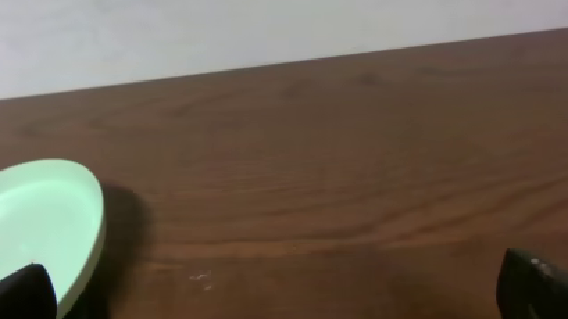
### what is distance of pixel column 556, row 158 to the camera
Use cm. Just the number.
38.4

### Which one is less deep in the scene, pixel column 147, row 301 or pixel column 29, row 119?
pixel column 147, row 301

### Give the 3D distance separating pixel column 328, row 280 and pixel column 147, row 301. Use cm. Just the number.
12.3

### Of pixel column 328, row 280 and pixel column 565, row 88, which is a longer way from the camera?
pixel column 565, row 88

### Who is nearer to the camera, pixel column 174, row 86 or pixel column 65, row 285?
pixel column 65, row 285

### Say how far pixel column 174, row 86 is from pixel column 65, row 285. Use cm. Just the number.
35.2

